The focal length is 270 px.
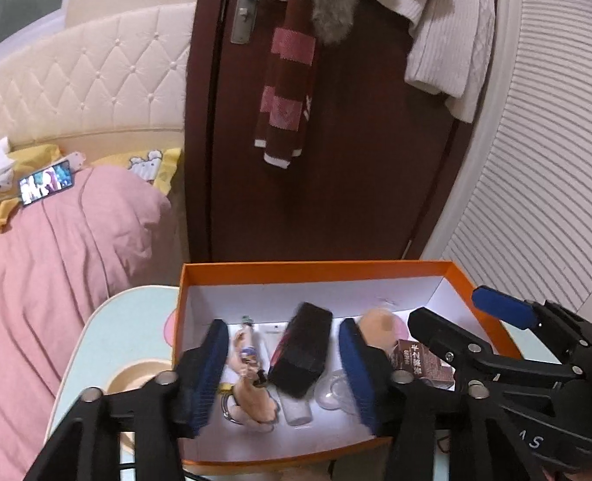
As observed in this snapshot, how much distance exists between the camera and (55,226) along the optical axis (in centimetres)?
35.2

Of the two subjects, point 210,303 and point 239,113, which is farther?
point 239,113

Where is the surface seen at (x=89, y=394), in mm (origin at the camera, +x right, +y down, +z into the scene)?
(-63, 46, 53)

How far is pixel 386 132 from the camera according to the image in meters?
0.642

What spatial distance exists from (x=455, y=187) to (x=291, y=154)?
21.07 inches

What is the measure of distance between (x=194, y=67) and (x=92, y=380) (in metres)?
0.618

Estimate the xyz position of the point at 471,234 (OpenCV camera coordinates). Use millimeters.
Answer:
(534, -25, 693)

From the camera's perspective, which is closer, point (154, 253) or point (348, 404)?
point (348, 404)

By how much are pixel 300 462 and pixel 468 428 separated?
78 millimetres

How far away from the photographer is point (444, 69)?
0.470m

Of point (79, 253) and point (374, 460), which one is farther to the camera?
point (79, 253)

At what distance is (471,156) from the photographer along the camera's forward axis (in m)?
0.660

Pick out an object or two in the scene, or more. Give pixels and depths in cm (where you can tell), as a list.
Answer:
- pink bed (45, 287)
- black block (301, 361)
- orange box (380, 267): 20.5 cm
- small figurine (249, 361): 16.2 cm
- dark door (349, 178): 71.4 cm

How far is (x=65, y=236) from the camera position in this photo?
33.6 centimetres

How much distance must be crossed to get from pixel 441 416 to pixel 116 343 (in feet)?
0.722

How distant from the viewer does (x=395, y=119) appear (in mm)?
620

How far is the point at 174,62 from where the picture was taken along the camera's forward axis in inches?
18.88

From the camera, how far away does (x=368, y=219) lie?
2.629 ft
